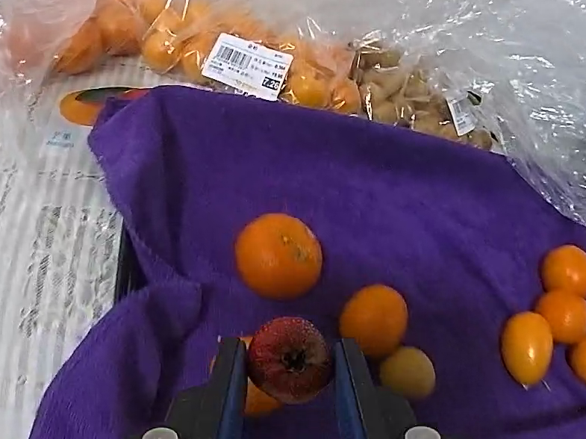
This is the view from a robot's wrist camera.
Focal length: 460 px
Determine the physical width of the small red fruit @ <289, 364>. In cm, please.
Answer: 2.1 cm
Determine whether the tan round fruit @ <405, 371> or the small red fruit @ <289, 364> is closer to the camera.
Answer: the small red fruit
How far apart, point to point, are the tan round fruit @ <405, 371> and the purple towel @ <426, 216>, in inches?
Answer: 5.1 in
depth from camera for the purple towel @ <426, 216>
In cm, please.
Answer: 29.6 cm
